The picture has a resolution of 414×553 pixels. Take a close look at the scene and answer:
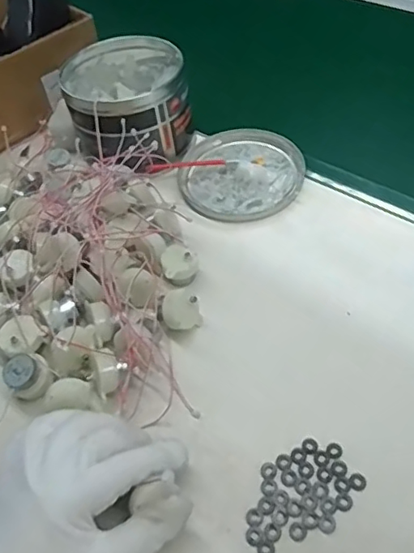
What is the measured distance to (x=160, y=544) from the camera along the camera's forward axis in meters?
0.358

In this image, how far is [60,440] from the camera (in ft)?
1.258

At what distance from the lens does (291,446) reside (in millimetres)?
404

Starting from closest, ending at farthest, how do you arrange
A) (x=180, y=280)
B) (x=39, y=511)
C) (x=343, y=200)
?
(x=39, y=511), (x=180, y=280), (x=343, y=200)

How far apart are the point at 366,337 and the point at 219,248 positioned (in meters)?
0.153

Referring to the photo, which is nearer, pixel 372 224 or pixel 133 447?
pixel 133 447

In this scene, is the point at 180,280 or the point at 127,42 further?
the point at 127,42

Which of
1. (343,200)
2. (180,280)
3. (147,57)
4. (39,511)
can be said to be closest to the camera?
(39,511)

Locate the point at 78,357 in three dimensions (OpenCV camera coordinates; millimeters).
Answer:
(-98, 60, 456)

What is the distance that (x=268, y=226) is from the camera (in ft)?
1.754

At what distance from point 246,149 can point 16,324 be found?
30.0cm

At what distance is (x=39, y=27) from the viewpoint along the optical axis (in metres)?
0.625

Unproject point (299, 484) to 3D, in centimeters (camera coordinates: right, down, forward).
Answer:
(6.2, 13.3, 38.9)

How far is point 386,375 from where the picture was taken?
43.2 cm

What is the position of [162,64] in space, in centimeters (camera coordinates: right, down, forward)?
(-5.1, -24.4, 61.8)

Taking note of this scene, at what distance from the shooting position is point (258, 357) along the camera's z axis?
455 mm

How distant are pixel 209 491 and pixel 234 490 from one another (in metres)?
0.016

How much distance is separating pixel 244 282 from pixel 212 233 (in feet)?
0.199

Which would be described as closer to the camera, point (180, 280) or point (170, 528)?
point (170, 528)

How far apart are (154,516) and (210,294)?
0.185m

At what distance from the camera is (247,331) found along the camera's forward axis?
47.1 centimetres

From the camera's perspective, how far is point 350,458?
394 mm

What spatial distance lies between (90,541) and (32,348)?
15.6cm
